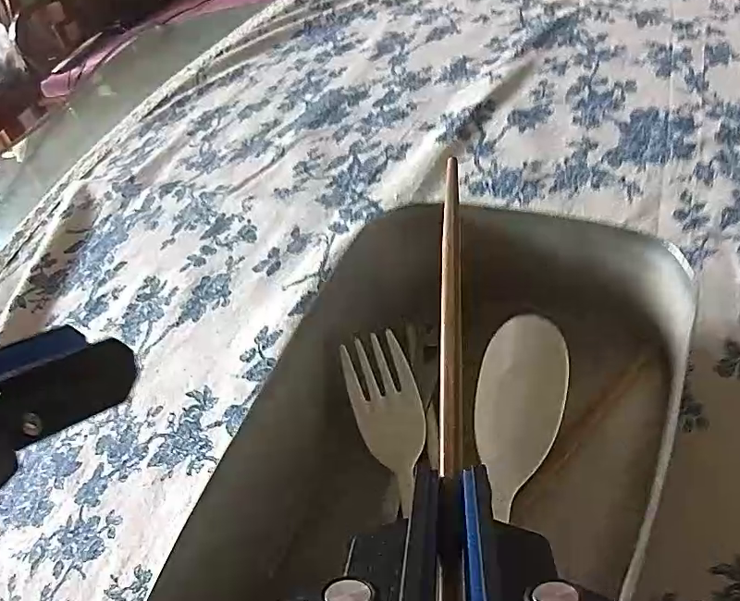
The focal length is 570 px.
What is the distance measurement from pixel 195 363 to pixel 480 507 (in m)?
0.204

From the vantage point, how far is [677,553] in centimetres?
15.2

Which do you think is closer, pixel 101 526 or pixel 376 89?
pixel 101 526

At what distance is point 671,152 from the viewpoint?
10.94 inches

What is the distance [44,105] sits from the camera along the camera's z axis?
1.384 meters

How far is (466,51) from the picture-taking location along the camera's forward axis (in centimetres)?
41.7

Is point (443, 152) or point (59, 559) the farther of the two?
point (443, 152)

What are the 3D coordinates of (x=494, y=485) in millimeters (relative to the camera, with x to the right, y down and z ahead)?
(40, 61, 176)

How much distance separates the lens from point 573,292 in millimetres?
206

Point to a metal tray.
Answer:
(675, 312)

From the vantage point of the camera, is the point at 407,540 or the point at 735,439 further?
the point at 735,439

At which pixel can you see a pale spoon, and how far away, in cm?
(524, 382), 19.5 cm

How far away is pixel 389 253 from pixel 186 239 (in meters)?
0.180

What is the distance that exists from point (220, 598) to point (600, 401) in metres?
0.151

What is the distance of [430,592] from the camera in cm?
7.9

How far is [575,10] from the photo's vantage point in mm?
429

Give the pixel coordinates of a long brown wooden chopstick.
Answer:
[450,294]

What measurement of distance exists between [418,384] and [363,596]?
134 millimetres

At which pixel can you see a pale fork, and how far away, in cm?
(381, 400), 20.1 cm

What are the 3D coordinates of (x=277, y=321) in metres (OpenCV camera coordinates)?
(-0.044, 0.010, 0.271)

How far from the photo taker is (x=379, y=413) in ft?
0.659
